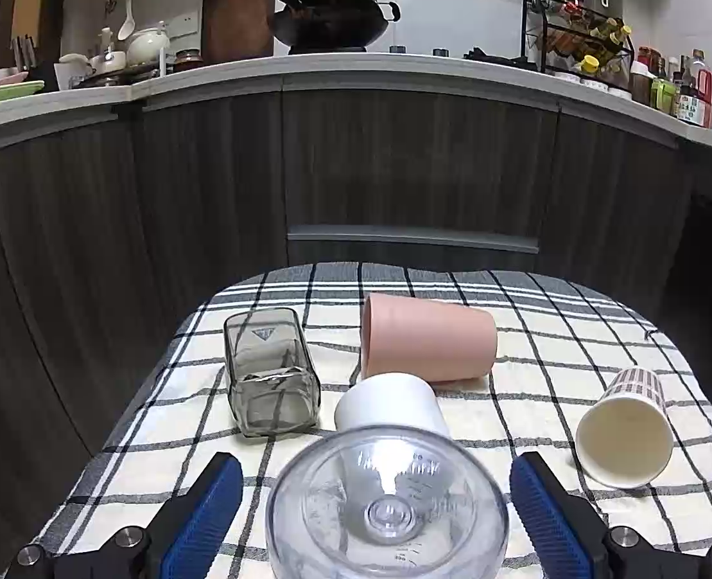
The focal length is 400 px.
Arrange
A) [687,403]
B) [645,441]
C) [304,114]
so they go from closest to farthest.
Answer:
1. [645,441]
2. [687,403]
3. [304,114]

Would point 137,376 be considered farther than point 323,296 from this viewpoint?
Yes

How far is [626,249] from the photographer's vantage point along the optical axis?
0.825 meters

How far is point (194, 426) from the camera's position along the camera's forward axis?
27.1cm

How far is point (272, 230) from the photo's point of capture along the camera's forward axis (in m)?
0.889

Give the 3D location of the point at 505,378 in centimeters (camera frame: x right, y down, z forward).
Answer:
(13.4, 7.7, 32.8)

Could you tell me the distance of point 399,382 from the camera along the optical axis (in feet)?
0.736

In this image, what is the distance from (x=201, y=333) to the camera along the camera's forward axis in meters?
0.392

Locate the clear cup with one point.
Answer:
(386,550)

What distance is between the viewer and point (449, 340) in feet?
0.967

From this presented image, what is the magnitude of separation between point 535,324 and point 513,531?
0.269 meters

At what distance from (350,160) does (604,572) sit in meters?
0.830

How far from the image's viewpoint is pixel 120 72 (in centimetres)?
104.9

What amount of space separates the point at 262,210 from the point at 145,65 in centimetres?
79.3

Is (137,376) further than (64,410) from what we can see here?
Yes

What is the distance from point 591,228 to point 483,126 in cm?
35.5

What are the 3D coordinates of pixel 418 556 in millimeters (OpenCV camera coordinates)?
(14, 61, 75)

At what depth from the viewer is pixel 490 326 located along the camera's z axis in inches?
12.03

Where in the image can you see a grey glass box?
(269,376)

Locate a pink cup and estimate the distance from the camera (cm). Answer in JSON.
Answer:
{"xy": [427, 335], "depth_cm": 29.3}
